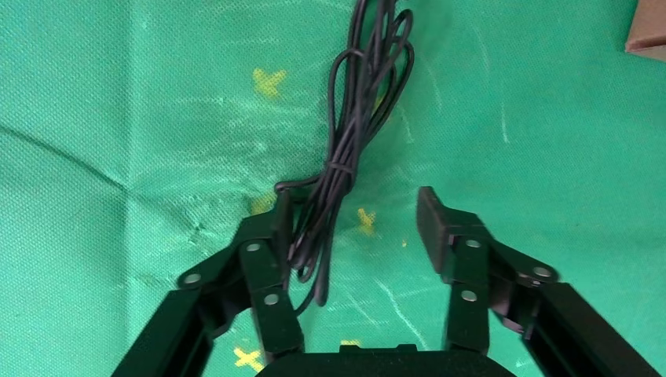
From where the picture was taken, the surface at <361, 246> is about 7.0 in away.
From where the picture was taken, the surface at <78, 98> is about 5.4 in away.
From where the picture was taken, the surface at <394, 113> is about 6.3 in away.
From where the picture was taken, the surface at <328, 202> is about 6.2 in away.
From where the picture was taken, the surface at <48, 360> is about 6.4 in away.
